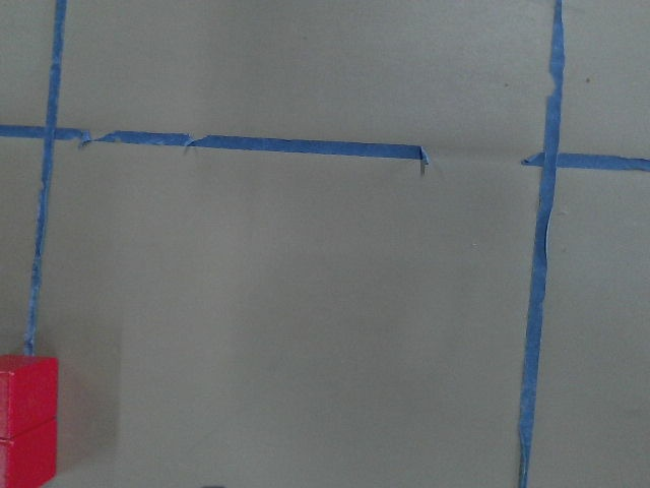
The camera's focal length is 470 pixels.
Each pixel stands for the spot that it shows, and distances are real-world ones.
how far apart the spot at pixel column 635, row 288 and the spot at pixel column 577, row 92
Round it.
about 14 centimetres
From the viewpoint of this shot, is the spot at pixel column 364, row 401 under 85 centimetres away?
yep
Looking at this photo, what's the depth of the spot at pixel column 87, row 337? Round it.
about 38 centimetres
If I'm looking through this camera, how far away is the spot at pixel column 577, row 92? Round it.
about 33 centimetres
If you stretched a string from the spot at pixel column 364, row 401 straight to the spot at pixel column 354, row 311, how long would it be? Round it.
about 7 centimetres
